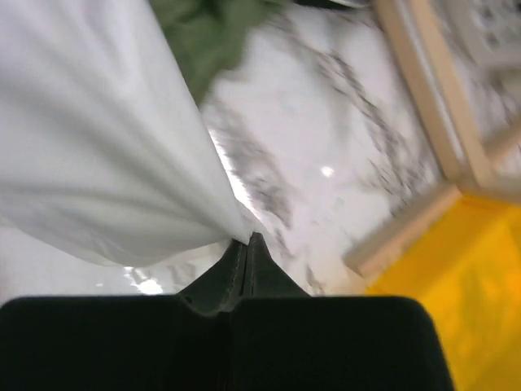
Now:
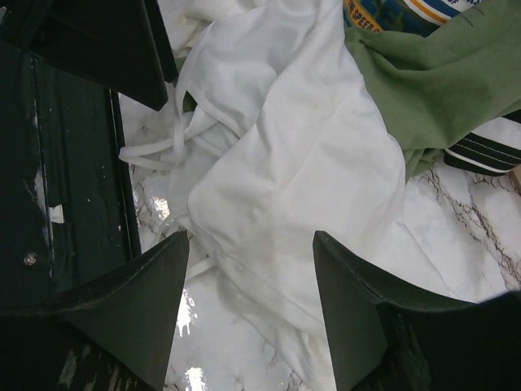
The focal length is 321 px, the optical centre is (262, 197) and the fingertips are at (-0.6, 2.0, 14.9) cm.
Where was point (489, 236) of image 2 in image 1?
[353, 86]
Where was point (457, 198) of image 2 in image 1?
[314, 46]
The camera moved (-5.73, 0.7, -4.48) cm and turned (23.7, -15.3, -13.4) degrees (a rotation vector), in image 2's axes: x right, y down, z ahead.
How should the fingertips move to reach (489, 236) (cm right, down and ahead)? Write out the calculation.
Match in image 1: (353, 86)
Lens distortion: small, but the parallax is too slight for a reliable depth
Depth by eye ≈ 28.9 cm
Right of the camera ≈ 20.7 cm
Down from the camera ≈ 3.6 cm
From the fingertips = (right, down, depth) − fingertips = (20.7, 3.6, 28.9) − (-0.6, 2.0, 14.9) = (21.3, 1.6, 14.0) cm
Is that point where the fingertips would close? no
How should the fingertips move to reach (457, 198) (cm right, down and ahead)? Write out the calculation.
Match in image 1: (314, 46)
Lens distortion: small
With the camera's turn undone = (314, 46) rotated by (-23.7, 15.3, 13.4) degrees = (418, 207)
Disparity in x = 418 − 457 = -39 px
Pixels from centre = 418 − 262 = 156 px
Depth = (focal length × move right − pixels from centre × move ahead) ÷ disparity = (321 × (-5.73) − 156 × (-4.48)) ÷ (-39) = (-1839.33 − (-698.88)) ÷ (-39) = -1140.45 ÷ (-39) = 29.2 cm
Right of the camera ≈ 17.9 cm
Down from the camera ≈ 0.1 cm
From the fingertips = (right, down, depth) − fingertips = (17.9, 0.1, 29.2) − (-0.6, 2.0, 14.9) = (18.5, -1.9, 14.3) cm
Is that point where the fingertips would close? no
